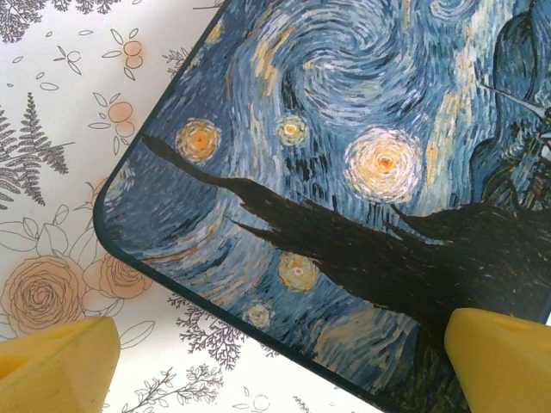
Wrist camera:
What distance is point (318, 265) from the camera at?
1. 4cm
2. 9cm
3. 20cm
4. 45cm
2.
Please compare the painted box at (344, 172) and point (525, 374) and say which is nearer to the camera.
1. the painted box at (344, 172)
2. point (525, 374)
2.
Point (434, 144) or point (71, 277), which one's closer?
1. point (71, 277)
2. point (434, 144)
2.
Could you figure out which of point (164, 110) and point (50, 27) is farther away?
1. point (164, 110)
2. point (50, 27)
2.
